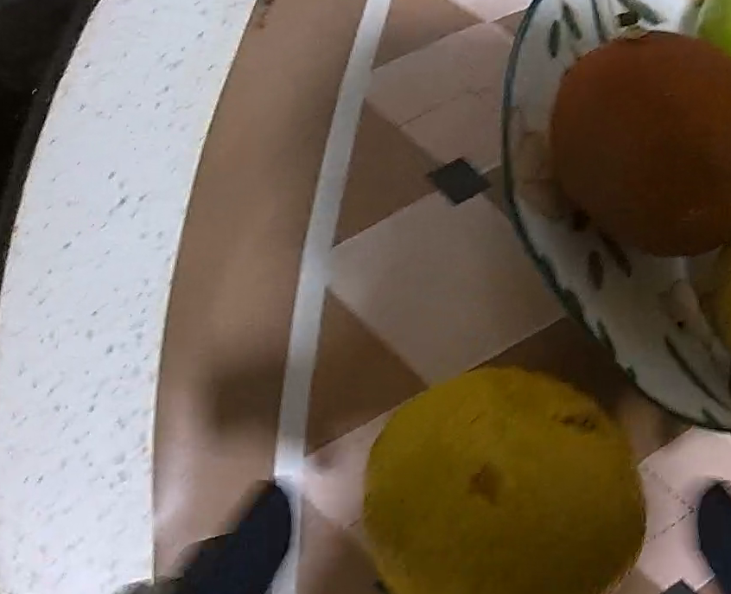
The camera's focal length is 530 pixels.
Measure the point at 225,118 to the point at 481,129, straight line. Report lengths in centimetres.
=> 8.3
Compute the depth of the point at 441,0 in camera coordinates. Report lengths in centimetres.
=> 16.3
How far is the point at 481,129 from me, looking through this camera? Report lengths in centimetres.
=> 15.3
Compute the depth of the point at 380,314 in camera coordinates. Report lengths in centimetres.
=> 14.9
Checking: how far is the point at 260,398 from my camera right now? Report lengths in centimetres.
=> 15.1
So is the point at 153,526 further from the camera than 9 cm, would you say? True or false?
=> True
